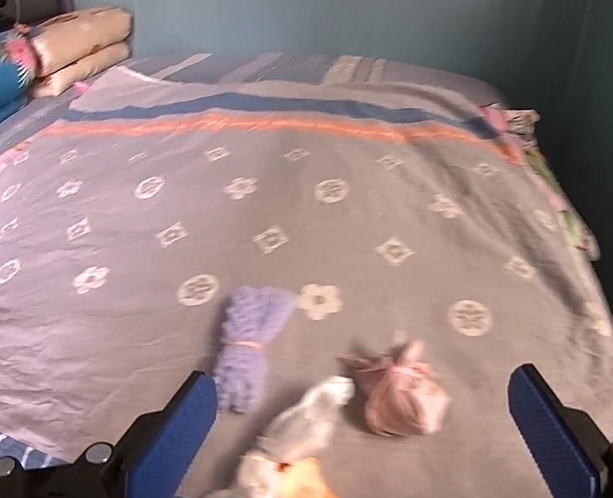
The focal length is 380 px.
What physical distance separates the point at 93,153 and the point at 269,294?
524 millimetres

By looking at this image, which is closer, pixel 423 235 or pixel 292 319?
pixel 292 319

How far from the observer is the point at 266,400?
1.001 feet

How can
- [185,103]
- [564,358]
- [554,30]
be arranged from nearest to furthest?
[564,358], [185,103], [554,30]

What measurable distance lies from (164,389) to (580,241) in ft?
1.956

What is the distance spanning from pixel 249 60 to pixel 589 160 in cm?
134.2

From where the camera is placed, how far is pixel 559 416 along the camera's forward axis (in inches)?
2.86

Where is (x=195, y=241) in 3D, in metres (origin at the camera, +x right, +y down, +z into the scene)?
(-0.141, -0.011, 0.472)

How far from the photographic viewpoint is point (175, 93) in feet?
2.745

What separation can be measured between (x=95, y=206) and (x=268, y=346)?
37.5cm

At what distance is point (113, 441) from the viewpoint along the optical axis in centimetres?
26.6

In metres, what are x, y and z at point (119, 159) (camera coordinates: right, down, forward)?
(-0.345, -0.164, 0.628)

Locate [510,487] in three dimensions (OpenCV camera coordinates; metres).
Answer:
(0.152, 0.186, 0.224)

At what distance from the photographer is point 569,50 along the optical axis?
45.04 inches

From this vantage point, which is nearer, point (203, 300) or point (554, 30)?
point (203, 300)

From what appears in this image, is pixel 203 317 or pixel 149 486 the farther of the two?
pixel 203 317

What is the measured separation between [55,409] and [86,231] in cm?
27.5

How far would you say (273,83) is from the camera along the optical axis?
82.3 cm

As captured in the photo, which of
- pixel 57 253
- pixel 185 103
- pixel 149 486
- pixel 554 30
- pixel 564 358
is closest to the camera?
pixel 149 486

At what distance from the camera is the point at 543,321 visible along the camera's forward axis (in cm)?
35.5

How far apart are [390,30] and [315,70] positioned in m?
0.427

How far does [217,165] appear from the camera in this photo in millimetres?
598

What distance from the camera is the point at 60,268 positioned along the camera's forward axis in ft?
1.415
